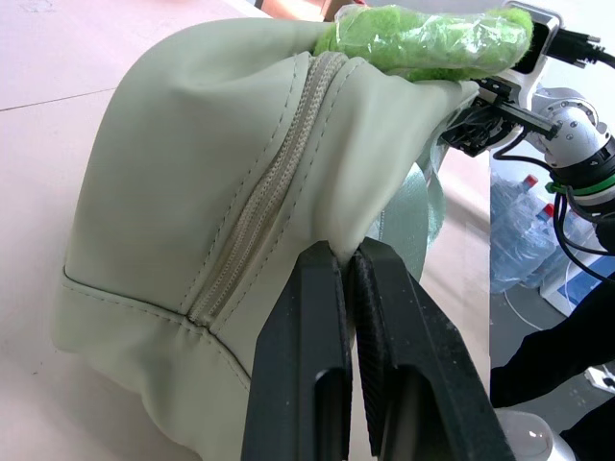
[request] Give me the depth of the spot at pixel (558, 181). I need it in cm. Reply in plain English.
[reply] The spot at pixel (558, 181) lies at roughly 36.5 centimeters from the camera.
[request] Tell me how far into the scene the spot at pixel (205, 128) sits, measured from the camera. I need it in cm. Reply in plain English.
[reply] The camera sees the spot at pixel (205, 128) at a depth of 9.8 centimeters.
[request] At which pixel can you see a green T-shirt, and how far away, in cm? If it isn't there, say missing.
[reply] missing
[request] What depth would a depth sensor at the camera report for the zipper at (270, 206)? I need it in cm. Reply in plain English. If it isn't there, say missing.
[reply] The camera sees the zipper at (270, 206) at a depth of 10.1 centimeters.
